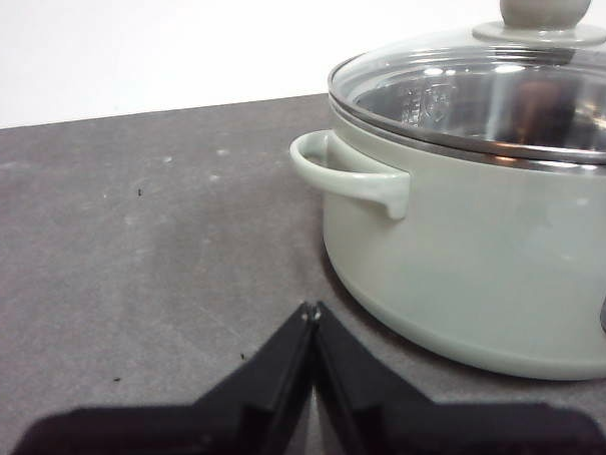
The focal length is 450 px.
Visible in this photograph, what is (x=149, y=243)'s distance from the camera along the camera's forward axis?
38.3 centimetres

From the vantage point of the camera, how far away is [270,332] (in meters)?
0.29

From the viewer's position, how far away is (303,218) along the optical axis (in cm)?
40.7

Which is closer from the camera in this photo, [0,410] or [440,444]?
[440,444]

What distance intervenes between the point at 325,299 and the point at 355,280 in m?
0.05

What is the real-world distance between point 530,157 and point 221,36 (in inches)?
23.32

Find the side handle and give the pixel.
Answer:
(350, 170)

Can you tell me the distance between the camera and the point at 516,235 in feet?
0.62

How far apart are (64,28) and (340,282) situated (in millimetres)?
540

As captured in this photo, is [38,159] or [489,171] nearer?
[489,171]

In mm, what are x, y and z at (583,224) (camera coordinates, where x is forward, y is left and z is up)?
(180, -112, 1)

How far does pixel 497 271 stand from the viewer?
0.20 m

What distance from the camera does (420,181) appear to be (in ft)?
0.67

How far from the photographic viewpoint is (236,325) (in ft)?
0.97

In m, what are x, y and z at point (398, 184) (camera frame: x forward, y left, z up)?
(0.208, -0.044, 0.020)

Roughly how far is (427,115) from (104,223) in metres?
0.29

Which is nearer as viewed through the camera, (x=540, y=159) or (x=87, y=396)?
(x=540, y=159)

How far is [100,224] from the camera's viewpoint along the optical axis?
0.41 metres
